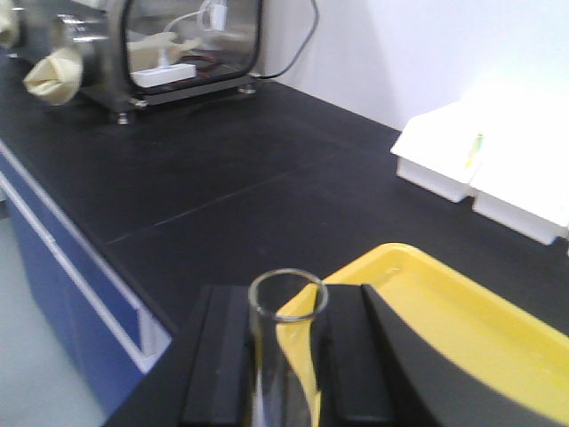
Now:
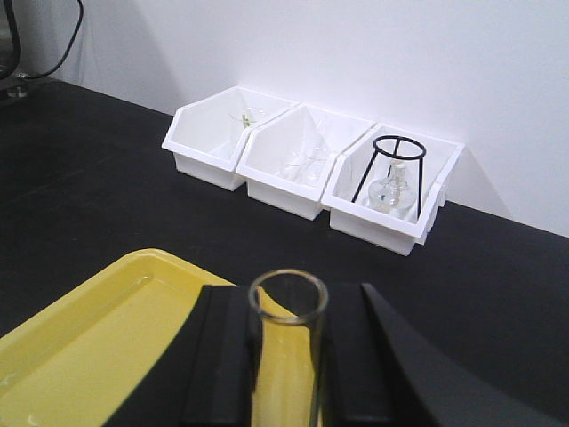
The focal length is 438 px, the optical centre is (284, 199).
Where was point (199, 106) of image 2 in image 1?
[429, 117]
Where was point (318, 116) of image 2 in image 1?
[553, 140]
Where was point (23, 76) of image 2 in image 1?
[257, 75]
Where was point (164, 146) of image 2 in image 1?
[393, 150]
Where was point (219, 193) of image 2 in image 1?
[440, 202]
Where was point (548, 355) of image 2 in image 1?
out of view
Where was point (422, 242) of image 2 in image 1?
out of view
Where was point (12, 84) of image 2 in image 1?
[246, 81]
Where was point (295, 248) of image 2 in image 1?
[535, 270]
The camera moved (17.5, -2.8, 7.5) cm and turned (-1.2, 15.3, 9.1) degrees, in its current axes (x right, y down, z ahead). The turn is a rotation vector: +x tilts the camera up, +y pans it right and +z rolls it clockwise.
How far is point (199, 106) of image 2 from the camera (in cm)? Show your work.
Same point in image 1: (429, 117)
Lens distortion: small
Without the rotation = (429, 117) rotated by (1.2, -15.3, -9.1) degrees = (293, 99)
Disparity in x = 293 − 199 = 94 px
Pixels from centre = 293 − 284 = 9 px
Depth = (focal length × move right − pixels from centre × move ahead) ÷ disparity = (438 × 17.5 − 9 × 7.5) ÷ 94 = (7665 − 67.5) ÷ 94 = 7597.5 ÷ 94 = 80.8 cm
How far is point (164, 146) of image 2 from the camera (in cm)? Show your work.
Same point in image 1: (393, 150)
Lens distortion: small
Without the rotation = (393, 150) rotated by (1.2, -15.3, -9.1) degrees = (265, 135)
Disparity in x = 265 − 164 = 101 px
Pixels from centre = 265 − 284 = -19 px
Depth = (focal length × move right − pixels from centre × move ahead) ÷ disparity = (438 × 17.5 − (-19) × 7.5) ÷ 101 = (7665 − (-142.5)) ÷ 101 = 7807.5 ÷ 101 = 77.3 cm
